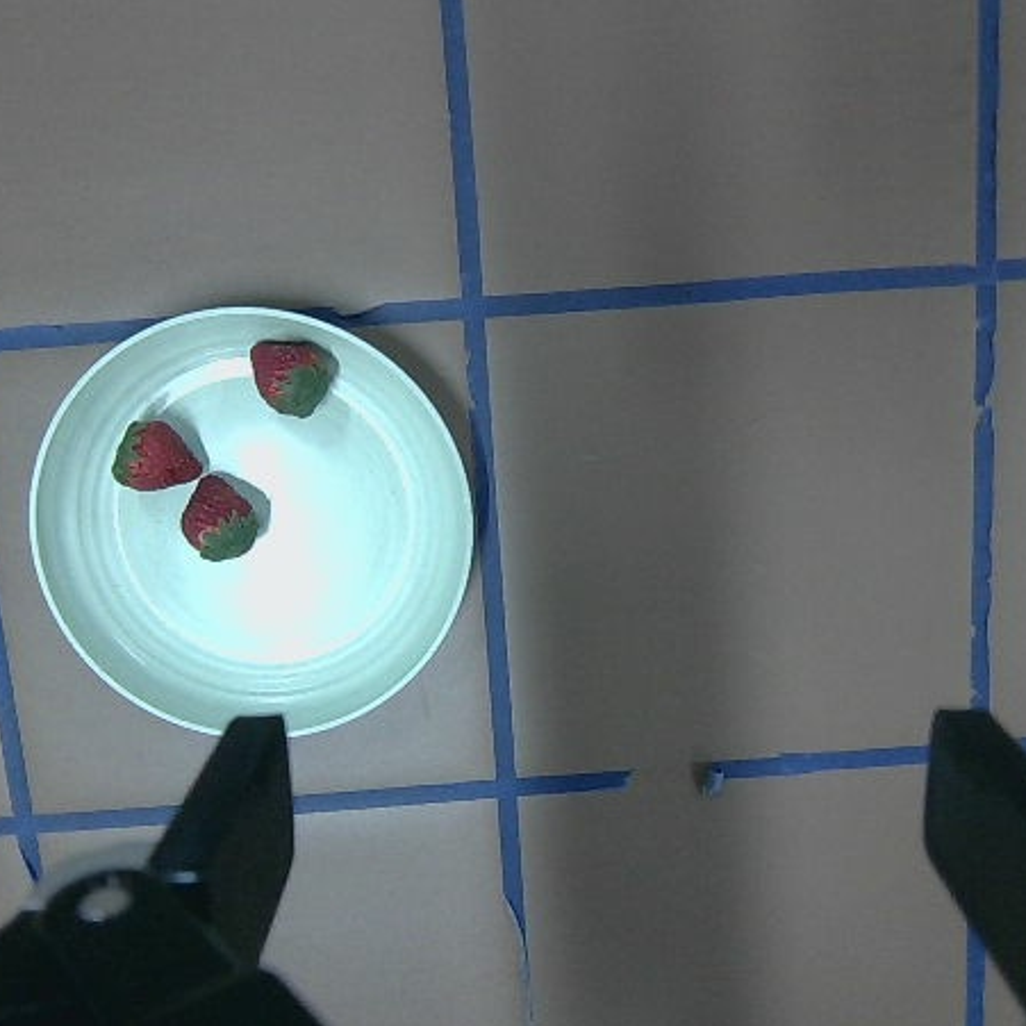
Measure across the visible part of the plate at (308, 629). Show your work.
True span ≈ 19.5 cm
Opposite edges: (30, 520), (472, 520)
Span in pixels = 472 − 30 = 442 px
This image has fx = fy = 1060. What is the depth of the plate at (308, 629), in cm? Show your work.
Distance = focal length × true span / span in pixels = 1060 × 19.5 / 442 = 46.8 cm
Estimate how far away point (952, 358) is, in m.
0.497
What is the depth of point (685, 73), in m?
0.469
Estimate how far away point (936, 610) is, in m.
0.519
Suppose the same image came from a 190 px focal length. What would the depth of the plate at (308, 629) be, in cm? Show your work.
Distance = focal length × true span / span in pixels = 190 × 19.5 / 442 = 8.4 cm
